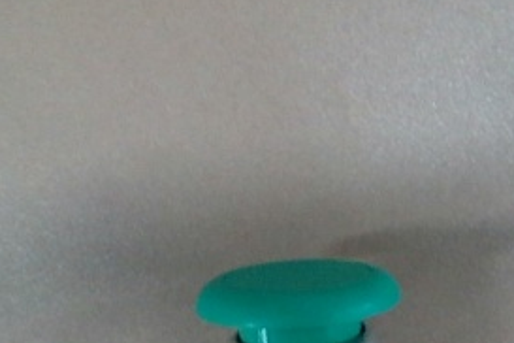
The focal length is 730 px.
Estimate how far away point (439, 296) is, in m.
0.171
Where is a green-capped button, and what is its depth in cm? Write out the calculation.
Position in the image: (305, 306)
Edge pixels: (203, 317), (398, 301)
Apparent size = √((398 − 203)² + (317 − 301)²) = 196 px
Actual size ≈ 3.6 cm
Depth = focal length × actual size ÷ apparent size = 730 × 3.6 ÷ 196 = 13.4 cm
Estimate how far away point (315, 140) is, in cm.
17.0
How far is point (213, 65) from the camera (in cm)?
16.9
